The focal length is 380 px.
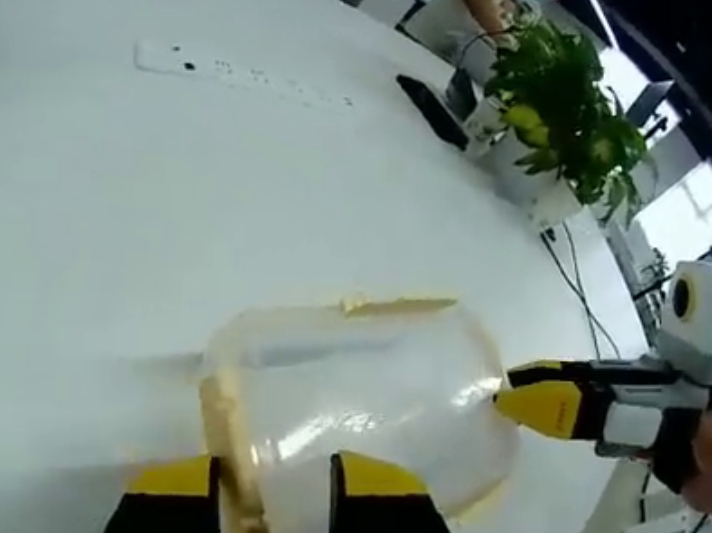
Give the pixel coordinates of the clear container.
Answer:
(358, 423)

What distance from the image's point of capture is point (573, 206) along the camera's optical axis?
58.9cm

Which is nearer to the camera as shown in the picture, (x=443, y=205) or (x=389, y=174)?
(x=389, y=174)

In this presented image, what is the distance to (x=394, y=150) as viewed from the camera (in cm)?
43.6

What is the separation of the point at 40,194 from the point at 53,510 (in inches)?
6.75

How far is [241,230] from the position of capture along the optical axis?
239mm

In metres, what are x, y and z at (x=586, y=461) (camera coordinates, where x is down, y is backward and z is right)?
(0.251, -0.402, 0.330)

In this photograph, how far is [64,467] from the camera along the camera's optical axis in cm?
11.2

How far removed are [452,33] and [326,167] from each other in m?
1.258

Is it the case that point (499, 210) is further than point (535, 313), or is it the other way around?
point (499, 210)

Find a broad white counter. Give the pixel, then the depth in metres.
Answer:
(33,197), 0.157 metres

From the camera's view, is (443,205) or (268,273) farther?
(443,205)

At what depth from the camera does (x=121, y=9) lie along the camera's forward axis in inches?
11.53

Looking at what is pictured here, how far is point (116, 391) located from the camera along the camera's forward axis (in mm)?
145

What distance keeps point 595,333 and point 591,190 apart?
0.876 ft

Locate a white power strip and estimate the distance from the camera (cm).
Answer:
[241, 74], 33.9 cm

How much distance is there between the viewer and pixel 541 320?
47.1 cm

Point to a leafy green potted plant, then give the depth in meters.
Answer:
(566, 107), 0.508 meters

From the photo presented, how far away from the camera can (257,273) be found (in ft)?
0.754

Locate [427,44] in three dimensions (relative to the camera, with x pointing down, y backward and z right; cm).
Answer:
(-85.6, -129.7, 31.6)

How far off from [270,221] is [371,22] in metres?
0.793
